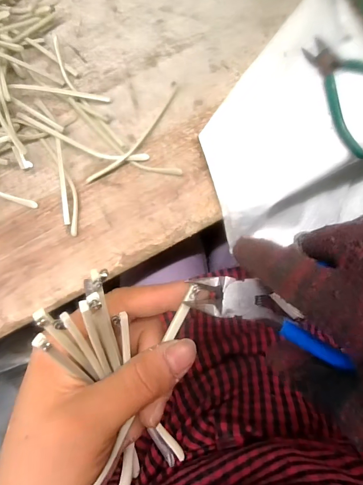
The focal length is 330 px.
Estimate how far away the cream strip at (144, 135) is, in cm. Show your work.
Edges: (178, 87), (87, 184)
Actual size: about 13.6 cm
Apparent size = sqrt((178 - 87)^2 + (184 - 87)^2) = 133 px
Distance from the camera = focal length * actual size / apparent size = 330 * 13.6 / 133 = 33.7 cm
